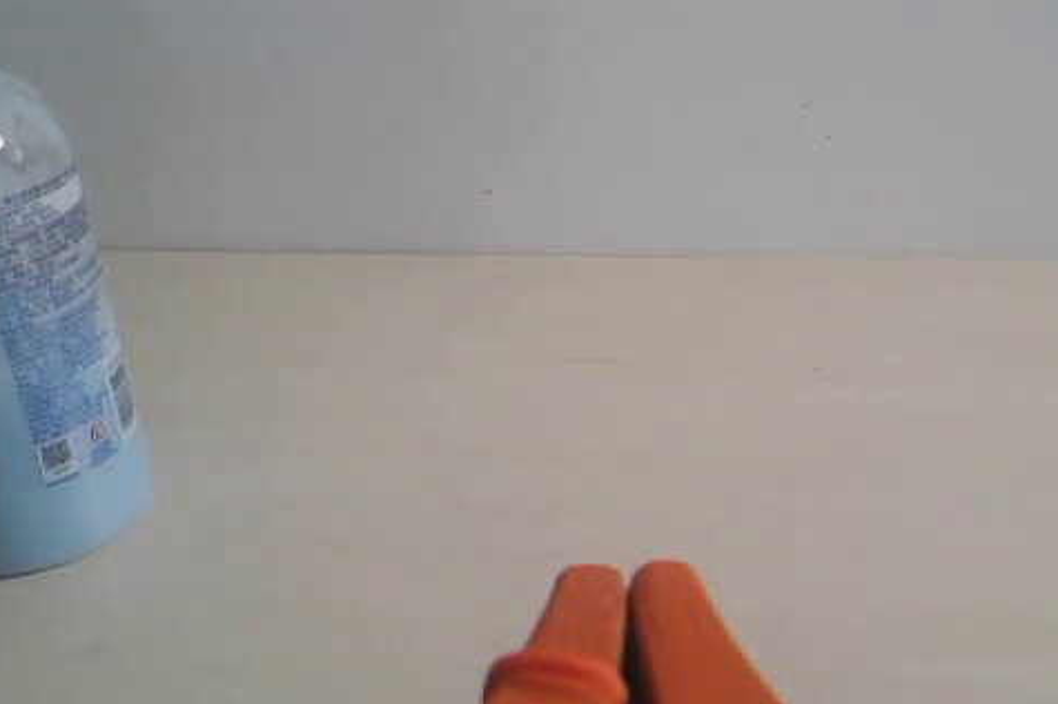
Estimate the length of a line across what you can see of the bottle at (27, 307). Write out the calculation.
True size ≈ 18.5 cm
Endpoints: (27, 85), (27, 571)
Size in pixels = 571 − 85 = 486 px
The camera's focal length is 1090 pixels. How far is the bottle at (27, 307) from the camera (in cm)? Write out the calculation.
Distance = focal length × true size ÷ size in pixels = 1090 × 18.5 ÷ 486 = 41.5 cm
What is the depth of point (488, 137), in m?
0.667
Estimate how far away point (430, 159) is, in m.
0.675
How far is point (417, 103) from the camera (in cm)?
65.9
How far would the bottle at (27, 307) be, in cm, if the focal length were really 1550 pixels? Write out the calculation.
Distance = focal length × true size ÷ size in pixels = 1550 × 18.5 ÷ 486 = 59.0 cm
